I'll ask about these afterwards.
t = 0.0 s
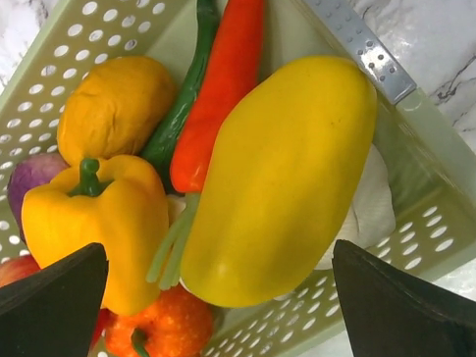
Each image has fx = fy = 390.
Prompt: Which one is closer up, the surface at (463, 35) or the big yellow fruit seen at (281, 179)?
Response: The big yellow fruit seen at (281, 179).

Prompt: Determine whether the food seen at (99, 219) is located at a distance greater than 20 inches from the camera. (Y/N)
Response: N.

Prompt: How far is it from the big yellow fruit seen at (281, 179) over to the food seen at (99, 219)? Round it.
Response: 4 inches.

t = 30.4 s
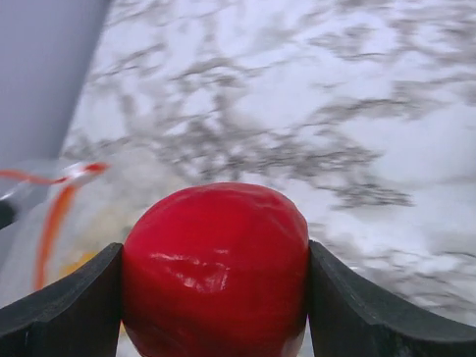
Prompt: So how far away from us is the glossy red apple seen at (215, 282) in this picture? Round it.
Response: 4 inches.

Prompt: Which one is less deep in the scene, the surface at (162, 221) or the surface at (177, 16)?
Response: The surface at (162, 221).

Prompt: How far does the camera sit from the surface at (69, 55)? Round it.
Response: 27 inches.

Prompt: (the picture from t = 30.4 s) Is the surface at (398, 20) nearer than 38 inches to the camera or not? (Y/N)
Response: Y.

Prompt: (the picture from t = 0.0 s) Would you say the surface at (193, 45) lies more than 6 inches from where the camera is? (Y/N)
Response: Y.

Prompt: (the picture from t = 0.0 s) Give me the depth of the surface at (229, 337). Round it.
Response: 11 inches.

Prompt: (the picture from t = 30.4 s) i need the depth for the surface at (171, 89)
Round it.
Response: 21 inches.

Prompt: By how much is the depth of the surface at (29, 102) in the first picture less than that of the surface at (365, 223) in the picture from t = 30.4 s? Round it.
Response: 5 inches.

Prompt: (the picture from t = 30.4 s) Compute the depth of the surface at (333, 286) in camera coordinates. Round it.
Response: 4 inches.

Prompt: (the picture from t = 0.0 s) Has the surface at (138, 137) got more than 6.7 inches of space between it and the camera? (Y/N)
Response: Y.

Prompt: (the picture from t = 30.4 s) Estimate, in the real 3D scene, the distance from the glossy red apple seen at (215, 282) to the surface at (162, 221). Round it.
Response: 1 inch.

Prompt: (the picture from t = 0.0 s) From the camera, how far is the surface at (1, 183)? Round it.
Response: 11 inches.

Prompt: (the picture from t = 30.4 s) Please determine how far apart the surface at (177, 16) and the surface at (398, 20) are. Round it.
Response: 13 inches.

